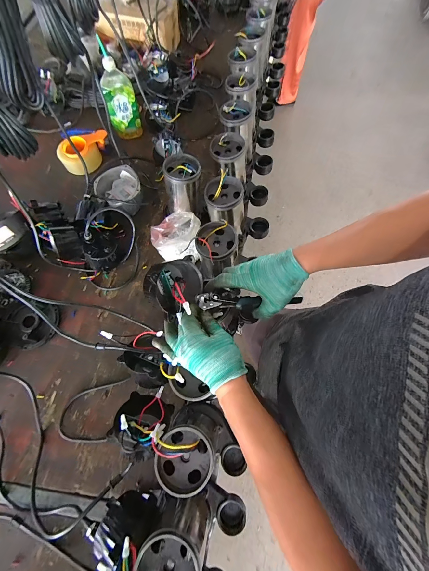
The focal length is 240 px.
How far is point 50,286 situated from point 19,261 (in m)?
0.13

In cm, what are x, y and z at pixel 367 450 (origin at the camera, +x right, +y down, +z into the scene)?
(13.5, 14.6, 21.0)

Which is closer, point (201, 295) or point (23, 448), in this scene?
point (201, 295)

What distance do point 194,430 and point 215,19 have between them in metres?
1.50

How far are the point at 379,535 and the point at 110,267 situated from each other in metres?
0.67

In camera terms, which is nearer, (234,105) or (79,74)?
(234,105)

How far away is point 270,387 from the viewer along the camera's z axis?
0.43 metres

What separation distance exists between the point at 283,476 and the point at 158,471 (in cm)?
19.5

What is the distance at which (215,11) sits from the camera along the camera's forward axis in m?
1.01

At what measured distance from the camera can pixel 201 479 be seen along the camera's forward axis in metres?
0.36

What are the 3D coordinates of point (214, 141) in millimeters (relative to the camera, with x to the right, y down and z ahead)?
(0, -365, 604)

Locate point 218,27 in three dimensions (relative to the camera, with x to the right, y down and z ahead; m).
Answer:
(0.017, -1.108, 1.018)

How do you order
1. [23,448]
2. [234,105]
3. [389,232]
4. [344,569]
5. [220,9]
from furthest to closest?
[220,9] → [234,105] → [23,448] → [389,232] → [344,569]

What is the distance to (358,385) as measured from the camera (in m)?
0.25

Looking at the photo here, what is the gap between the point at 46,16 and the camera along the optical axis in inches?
16.44

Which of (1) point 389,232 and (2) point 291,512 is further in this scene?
(1) point 389,232

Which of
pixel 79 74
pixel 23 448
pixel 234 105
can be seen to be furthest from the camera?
pixel 79 74

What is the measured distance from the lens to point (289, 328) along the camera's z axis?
497 millimetres

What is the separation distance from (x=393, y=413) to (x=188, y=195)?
57.6 cm

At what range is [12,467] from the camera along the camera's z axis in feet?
1.68

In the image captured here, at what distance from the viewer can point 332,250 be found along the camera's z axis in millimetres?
382

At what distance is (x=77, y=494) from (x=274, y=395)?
0.47 m

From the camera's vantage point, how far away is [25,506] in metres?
0.49
